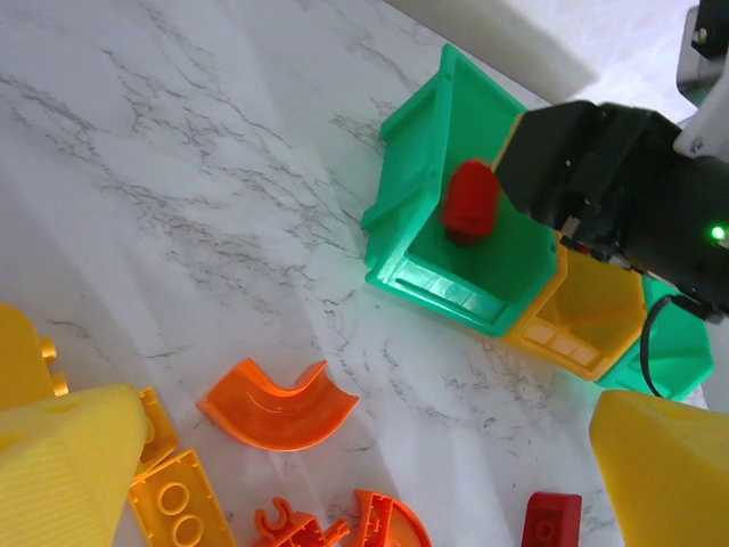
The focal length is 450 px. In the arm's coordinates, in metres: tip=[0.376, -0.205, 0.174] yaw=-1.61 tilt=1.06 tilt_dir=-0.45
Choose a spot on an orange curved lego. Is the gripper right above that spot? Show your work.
Orange curved lego: at (269, 416)
Spot straight below the gripper: (181, 436)
Error right in the image ≈ 0.042 m
Error up in the image ≈ 0.012 m
Image right, in the arm's axes = (cos(yaw), sin(yaw)) = (cos(-1.61), sin(-1.61)) = (-0.039, -0.999)
Image up, in the arm's axes = (-sin(yaw), cos(yaw)) = (0.999, -0.039)
Move = error right · image right + error up · image up = 0.042 · (-0.039, -0.999) + 0.012 · (0.999, -0.039) = (0.010, -0.042) m
Goal = tip + move = (0.376, -0.205) + (0.010, -0.042) = (0.386, -0.247) m
Length of the move = √(0.010² + (-0.042)²) = 0.043 m
Lined up (within 0.02 m)? 0.043 ≥ 0.02, so no
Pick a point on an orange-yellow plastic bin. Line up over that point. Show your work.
Orange-yellow plastic bin: at (583, 321)
Spot straight below the gripper: (181, 436)
Error right in the image ≈ 0.328 m
Error up in the image ≈ 0.110 m
Image right, in the arm's axes = (cos(yaw), sin(yaw)) = (cos(-1.61), sin(-1.61)) = (-0.039, -0.999)
Image up, in the arm's axes = (-sin(yaw), cos(yaw)) = (0.999, -0.039)
Move = error right · image right + error up · image up = 0.328 · (-0.039, -0.999) + 0.110 · (0.999, -0.039) = (0.097, -0.332) m
Goal = tip + move = (0.376, -0.205) + (0.097, -0.332) = (0.473, -0.537) m
Length of the move = √(0.097² + (-0.332)²) = 0.346 m
Already lined up (within 0.02 m)? 0.346 ≥ 0.02, so no
